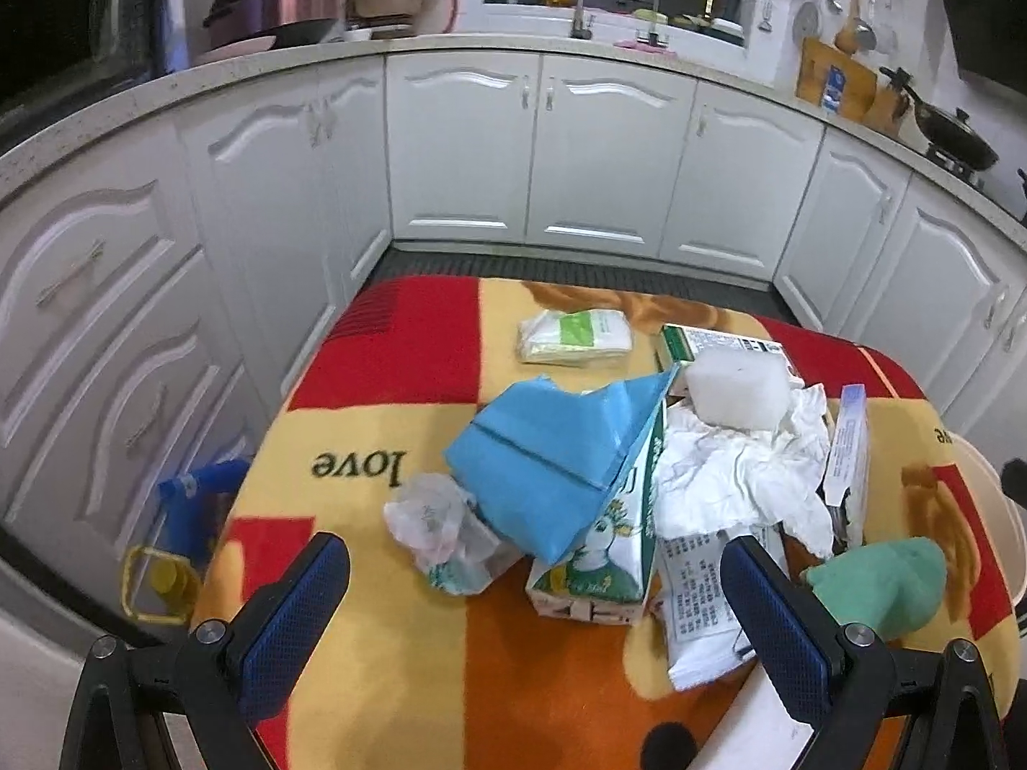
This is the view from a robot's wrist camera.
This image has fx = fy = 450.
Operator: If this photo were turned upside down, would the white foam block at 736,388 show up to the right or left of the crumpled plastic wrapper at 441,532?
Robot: left
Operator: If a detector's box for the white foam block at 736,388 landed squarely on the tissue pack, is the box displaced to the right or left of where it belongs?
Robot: left
